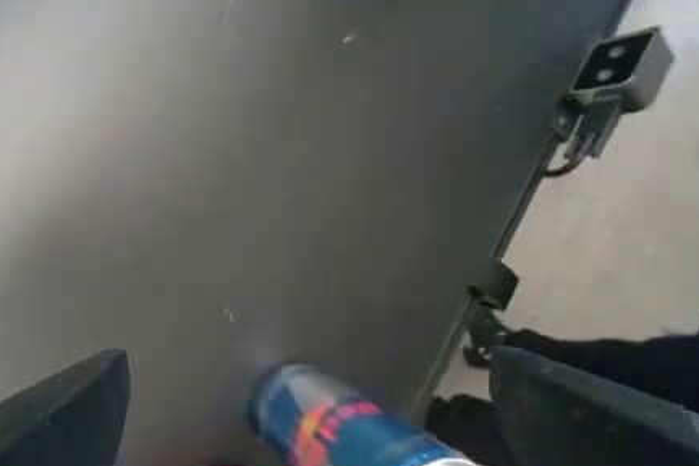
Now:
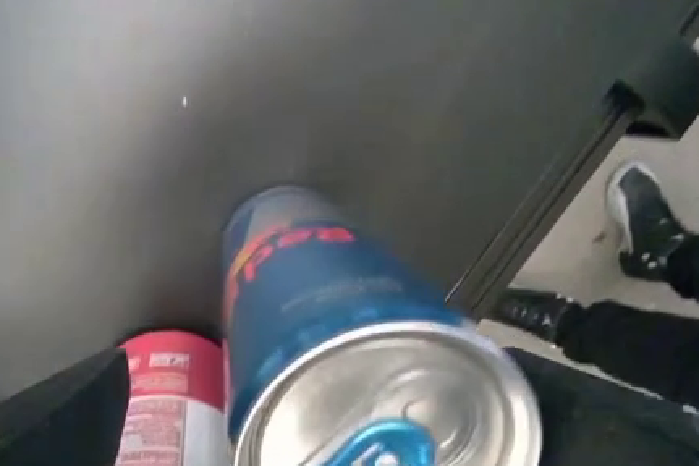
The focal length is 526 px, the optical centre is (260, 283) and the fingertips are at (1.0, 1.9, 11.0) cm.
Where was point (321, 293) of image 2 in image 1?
[393, 448]
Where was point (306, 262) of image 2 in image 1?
[370, 429]
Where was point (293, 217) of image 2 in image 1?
[333, 396]
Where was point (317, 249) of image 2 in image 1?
[370, 420]
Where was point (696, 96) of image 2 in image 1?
[508, 287]
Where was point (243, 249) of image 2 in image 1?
[306, 417]
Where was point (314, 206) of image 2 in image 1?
[334, 383]
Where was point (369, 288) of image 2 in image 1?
[416, 442]
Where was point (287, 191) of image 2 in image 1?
[302, 370]
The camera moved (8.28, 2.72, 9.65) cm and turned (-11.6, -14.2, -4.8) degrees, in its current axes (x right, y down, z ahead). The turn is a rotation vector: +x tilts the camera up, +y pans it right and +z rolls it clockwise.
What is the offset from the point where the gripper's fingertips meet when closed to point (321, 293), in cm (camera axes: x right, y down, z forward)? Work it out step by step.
Match in image 1: (393, 448)
Lens distortion: small
Corrected for the turn = (393, 448) rotated by (11.6, 14.2, 4.8) degrees = (523, 363)
Parallax in x = 523 − 321 = 202 px
Pixels from centre = 523 − 260 = 263 px
Depth = (focal length × move right − pixels from centre × move ahead) / parallax = (526 × 8.28 − 263 × 9.65) / 202 = (4355.28 − 2537.95) / 202 = 1817.33 / 202 = 9.0 cm
Right of the camera = (x − centre x) × depth / focal length = (321 − 260) × 9.0 / 526 = 1.0 cm
Down from the camera = (y − centre y) × depth / focal length = (293 − 283) × 9.0 / 526 = 0.2 cm
From the fingertips = (right, down, depth) − fingertips = (1.0, 0.2, 9.0) − (1.0, 1.9, 11.0) = (0.0, -1.7, -2.0) cm
Would closing now pinch that exact spot? no
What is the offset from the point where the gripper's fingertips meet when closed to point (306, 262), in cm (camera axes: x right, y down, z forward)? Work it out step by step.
Match in image 1: (370, 429)
Lens distortion: small
Corrected for the turn = (370, 429) rotated by (11.6, 14.2, 4.8) degrees = (500, 341)
Parallax in x = 500 − 306 = 194 px
Pixels from centre = 500 − 260 = 240 px
Depth = (focal length × move right − pixels from centre × move ahead) / parallax = (526 × 8.28 − 240 × 9.65) / 194 = (4355.28 − 2316) / 194 = 2039.28 / 194 = 10.5 cm
Right of the camera = (x − centre x) × depth / focal length = (306 − 260) × 10.5 / 526 = 0.9 cm
Down from the camera = (y − centre y) × depth / focal length = (262 − 283) × 10.5 / 526 = -0.4 cm
From the fingertips = (right, down, depth) − fingertips = (0.9, -0.4, 10.5) − (1.0, 1.9, 11.0) = (-0.1, -2.3, -0.5) cm
Would closing now pinch that exact spot? no
